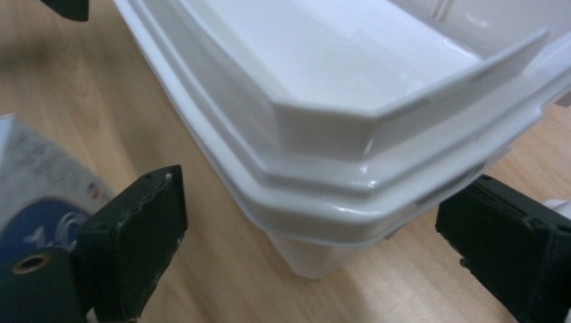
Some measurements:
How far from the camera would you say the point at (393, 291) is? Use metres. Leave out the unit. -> 0.156
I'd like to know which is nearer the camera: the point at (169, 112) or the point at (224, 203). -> point at (224, 203)
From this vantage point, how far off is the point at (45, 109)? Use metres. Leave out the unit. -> 0.240
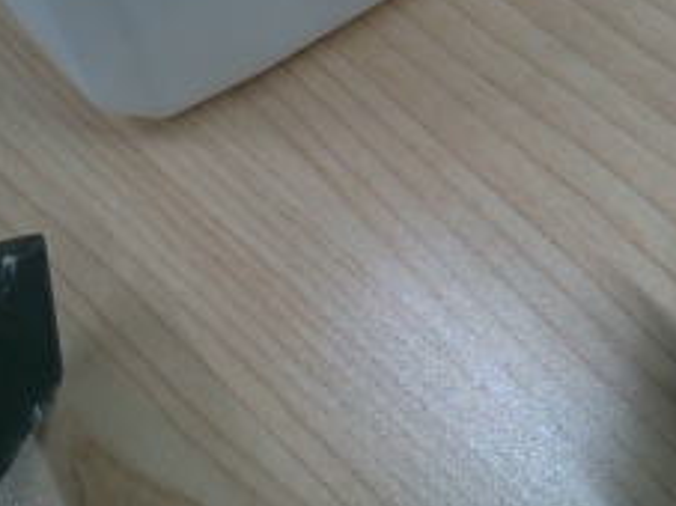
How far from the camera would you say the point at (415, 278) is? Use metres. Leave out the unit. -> 0.106
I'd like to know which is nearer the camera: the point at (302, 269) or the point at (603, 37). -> point at (302, 269)
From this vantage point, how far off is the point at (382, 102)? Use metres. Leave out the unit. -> 0.120
